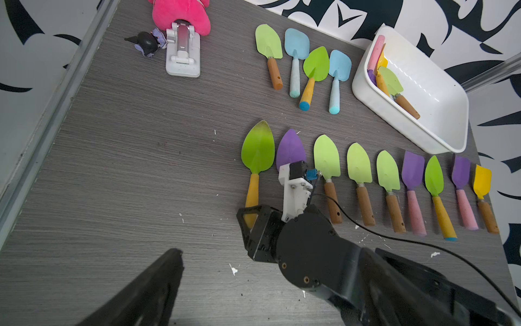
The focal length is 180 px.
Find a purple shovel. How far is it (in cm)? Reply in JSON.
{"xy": [289, 146], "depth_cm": 40.0}
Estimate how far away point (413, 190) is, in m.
0.47
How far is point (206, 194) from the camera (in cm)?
33.9
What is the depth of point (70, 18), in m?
0.36
